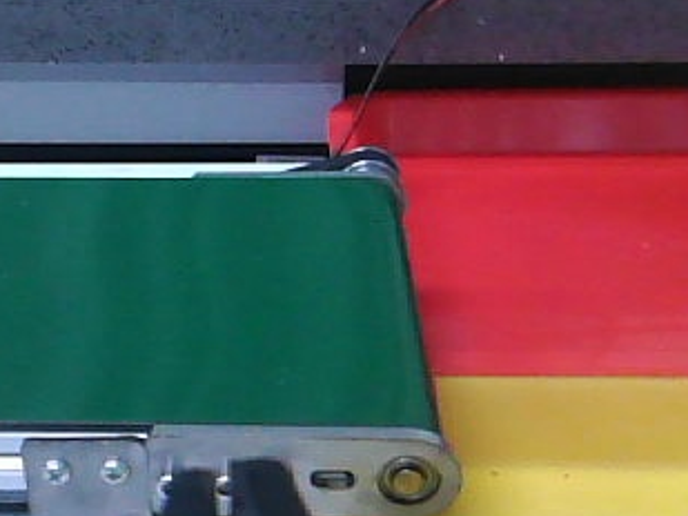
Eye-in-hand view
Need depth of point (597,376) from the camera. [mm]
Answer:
363 mm
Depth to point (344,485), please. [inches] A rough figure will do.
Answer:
11 in
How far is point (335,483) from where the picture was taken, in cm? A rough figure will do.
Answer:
29 cm
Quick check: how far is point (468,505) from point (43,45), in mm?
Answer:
328 mm
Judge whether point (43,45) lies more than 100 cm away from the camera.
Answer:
no
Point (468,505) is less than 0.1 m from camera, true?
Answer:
no
